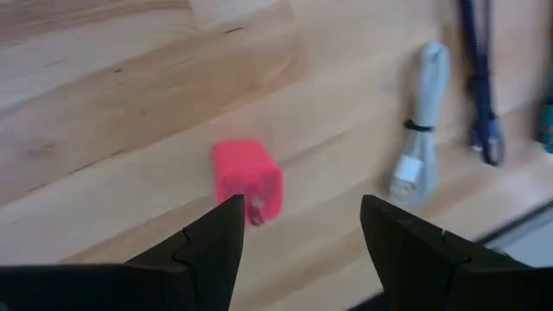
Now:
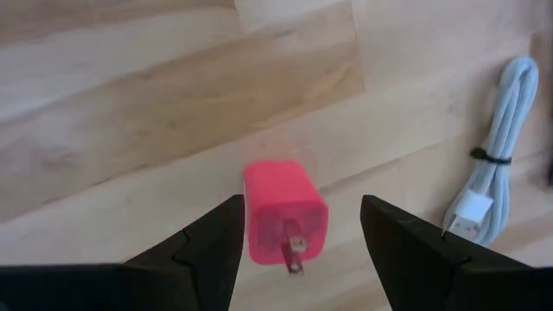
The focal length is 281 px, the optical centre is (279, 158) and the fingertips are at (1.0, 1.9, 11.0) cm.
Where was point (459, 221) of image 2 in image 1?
[397, 182]
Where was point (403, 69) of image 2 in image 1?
[339, 57]
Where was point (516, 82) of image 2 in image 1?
[430, 63]
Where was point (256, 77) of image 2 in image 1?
[214, 67]
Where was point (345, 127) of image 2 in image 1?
[295, 107]
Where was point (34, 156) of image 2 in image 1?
[17, 148]
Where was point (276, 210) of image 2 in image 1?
[237, 177]
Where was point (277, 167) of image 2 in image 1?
[239, 144]
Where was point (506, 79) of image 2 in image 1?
[423, 60]
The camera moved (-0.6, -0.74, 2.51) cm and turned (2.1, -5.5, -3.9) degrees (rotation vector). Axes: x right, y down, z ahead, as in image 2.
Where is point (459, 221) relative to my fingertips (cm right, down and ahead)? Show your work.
In image 1: (397, 182)
Lens distortion: small
Without the rotation = (397, 182) rotated by (-2.1, 5.5, 3.9) degrees = (428, 203)
Parallax in x = 428 - 459 = -31 px
Pixels from centre = 428 - 279 = 149 px
Depth = (focal length × move right - pixels from centre × move ahead) / parallax = (281 × (-0.6) - 149 × 2.51) / (-31) = (-168.6 - 373.99) / (-31) = -542.59 / (-31) = 17.5 cm
Right of the camera ≈ 11.4 cm
Down from the camera ≈ 4.0 cm
Offset = (right, down, depth) - fingertips = (11.4, 4.0, 17.5) - (1.0, 1.9, 11.0) = (10.4, 2.1, 6.5) cm
Would the fingertips close on that exact spot? no
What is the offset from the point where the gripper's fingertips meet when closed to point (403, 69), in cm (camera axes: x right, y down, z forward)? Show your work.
In image 1: (339, 57)
Lens distortion: small
Without the rotation = (339, 57) rotated by (-2.1, 5.5, 3.9) degrees = (374, 71)
Parallax in x = 374 - 403 = -29 px
Pixels from centre = 374 - 279 = 95 px
Depth = (focal length × move right - pixels from centre × move ahead) / parallax = (281 × (-0.6) - 95 × 2.51) / (-29) = (-168.6 - 238.45) / (-29) = -407.05 / (-29) = 14.0 cm
Right of the camera = (x - centre x) × depth / focal length = (403 - 279) × 14.0 / 281 = 6.2 cm
Down from the camera = (y - centre y) × depth / focal length = (69 - 158) × 14.0 / 281 = -4.4 cm
Offset = (right, down, depth) - fingertips = (6.2, -4.4, 14.0) - (1.0, 1.9, 11.0) = (5.2, -6.3, 3.0) cm
Would the fingertips close on that exact spot? no
